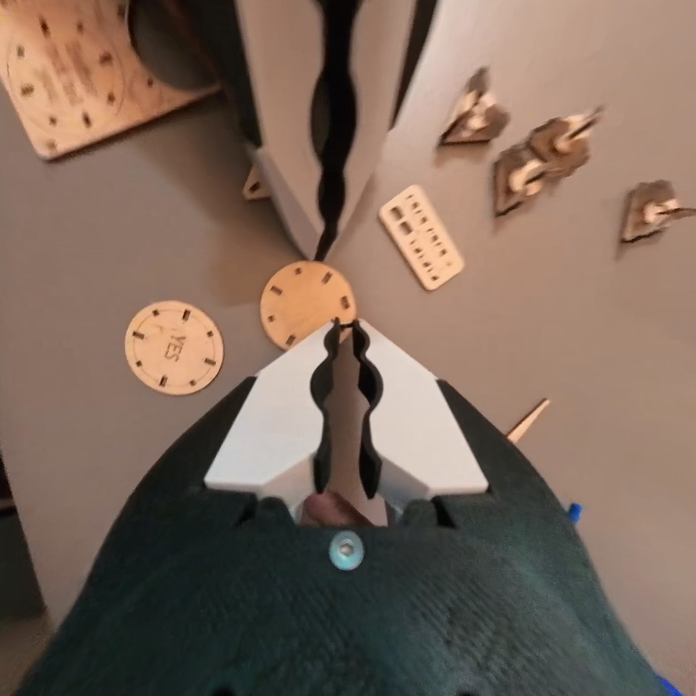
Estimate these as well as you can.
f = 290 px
**Question:** Checking: how far is the surface at (671, 268) from my camera right now (cm)?
**Answer:** Maybe 17.6 centimeters.

**Question:** Find the distance between the surface at (214, 439) and the camera. Measure in cm.
**Answer:** 7.4 centimeters or so.

**Question:** please estimate depth for the surface at (248, 500)
Measure in cm.
**Answer:** Roughly 6.2 centimeters from the viewpoint.

**Question:** How far is the surface at (687, 323) from me, looking through this camera (cm)?
**Answer:** Close to 18.2 centimeters.

**Question:** Range to the surface at (614, 409) (cm)?
**Answer:** Somewhere near 18.9 centimeters.

**Question:** Find the depth of the surface at (668, 265). Measure in cm.
**Answer:** Around 17.5 centimeters.

